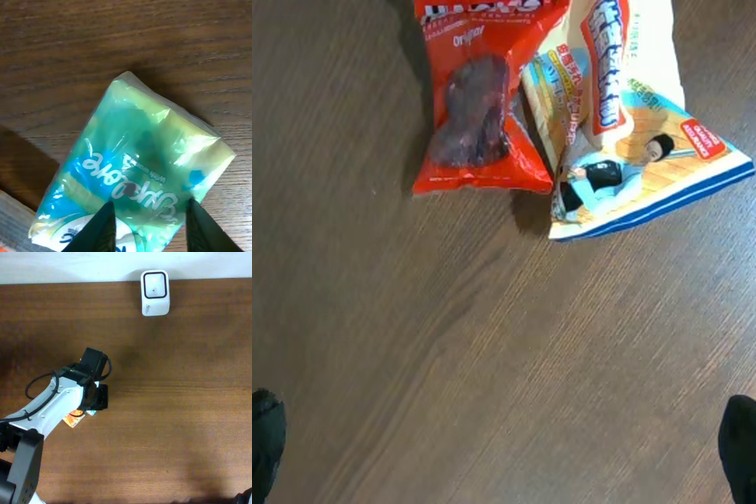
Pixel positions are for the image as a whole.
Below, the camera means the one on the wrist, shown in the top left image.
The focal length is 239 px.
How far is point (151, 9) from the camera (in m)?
0.095
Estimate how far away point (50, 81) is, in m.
0.100
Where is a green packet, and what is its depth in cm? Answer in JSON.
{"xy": [137, 158], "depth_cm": 8.2}
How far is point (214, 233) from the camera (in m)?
0.067
